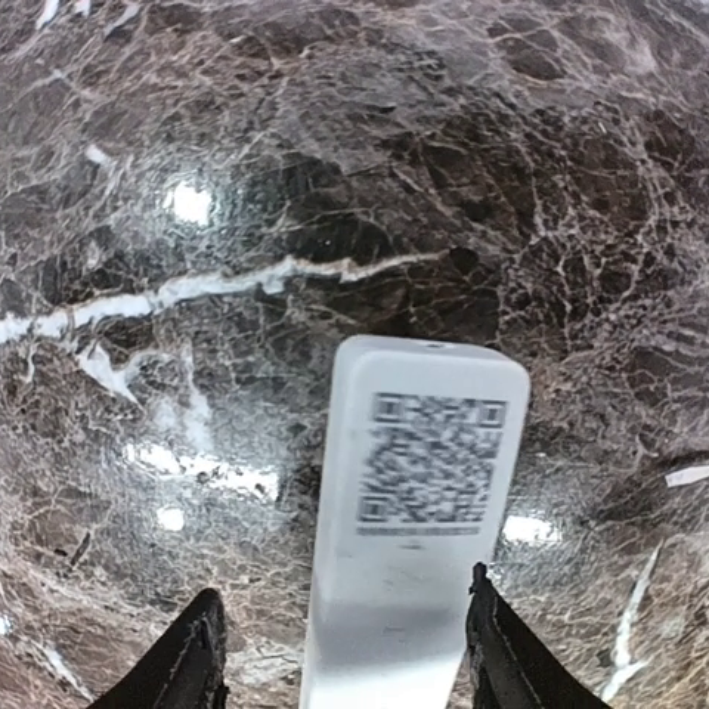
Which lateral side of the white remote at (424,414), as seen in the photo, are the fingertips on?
Left

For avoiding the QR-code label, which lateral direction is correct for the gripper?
Left

